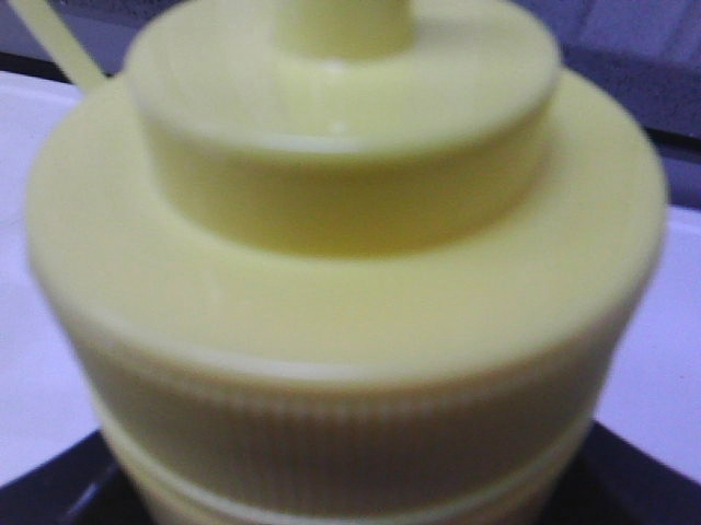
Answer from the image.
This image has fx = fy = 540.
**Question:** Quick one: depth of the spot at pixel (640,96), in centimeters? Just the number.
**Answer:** 31.2

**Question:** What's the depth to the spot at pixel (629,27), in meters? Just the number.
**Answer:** 0.328

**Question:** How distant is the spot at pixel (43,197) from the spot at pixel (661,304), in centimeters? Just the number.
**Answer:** 32.1

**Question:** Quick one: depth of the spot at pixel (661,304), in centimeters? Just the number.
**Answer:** 30.4

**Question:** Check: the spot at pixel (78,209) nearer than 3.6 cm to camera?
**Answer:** no

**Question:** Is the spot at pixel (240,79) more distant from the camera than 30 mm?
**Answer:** yes

